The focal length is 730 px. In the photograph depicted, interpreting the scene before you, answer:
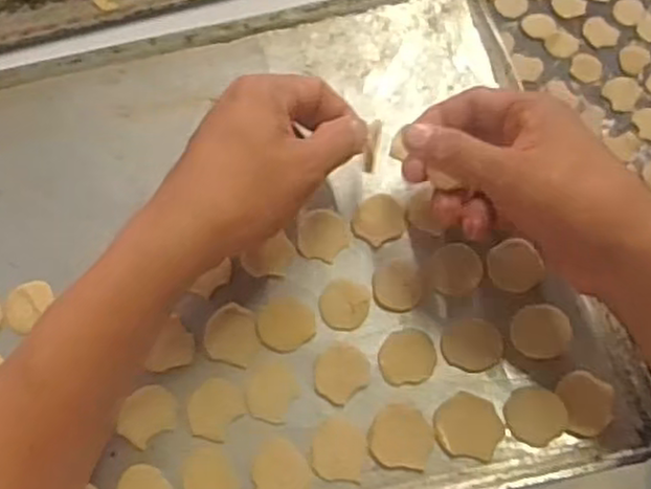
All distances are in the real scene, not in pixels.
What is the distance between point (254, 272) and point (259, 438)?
92 millimetres

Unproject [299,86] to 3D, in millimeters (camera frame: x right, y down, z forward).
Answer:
(-14, -86, 390)

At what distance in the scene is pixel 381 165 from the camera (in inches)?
18.08

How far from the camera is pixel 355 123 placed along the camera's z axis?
413 mm

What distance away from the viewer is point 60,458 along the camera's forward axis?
1.065 feet

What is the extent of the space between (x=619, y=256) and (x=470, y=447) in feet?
0.424

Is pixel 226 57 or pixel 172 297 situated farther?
pixel 226 57

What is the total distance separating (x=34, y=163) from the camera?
46.1 centimetres

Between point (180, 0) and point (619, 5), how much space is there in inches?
17.56

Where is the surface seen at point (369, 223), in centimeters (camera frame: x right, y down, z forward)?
(2.6, -1.3, 44.8)

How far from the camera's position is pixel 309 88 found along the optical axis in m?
0.396

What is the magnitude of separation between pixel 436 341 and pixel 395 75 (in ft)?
0.595

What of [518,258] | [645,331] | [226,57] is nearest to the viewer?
[645,331]

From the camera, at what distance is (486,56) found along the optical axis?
489 mm

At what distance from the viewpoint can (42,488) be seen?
0.320 m

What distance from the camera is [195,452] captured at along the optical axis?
1.307 ft

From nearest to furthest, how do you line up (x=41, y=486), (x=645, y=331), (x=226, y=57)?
(x=41, y=486), (x=645, y=331), (x=226, y=57)

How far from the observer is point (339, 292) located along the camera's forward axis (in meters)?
0.433

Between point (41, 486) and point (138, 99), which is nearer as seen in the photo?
point (41, 486)

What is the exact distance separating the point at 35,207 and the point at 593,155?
0.327 metres

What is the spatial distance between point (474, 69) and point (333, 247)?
0.158 metres

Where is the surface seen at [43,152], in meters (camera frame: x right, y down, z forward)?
(-0.186, -0.061, 0.465)

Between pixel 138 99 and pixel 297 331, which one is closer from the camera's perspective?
pixel 297 331
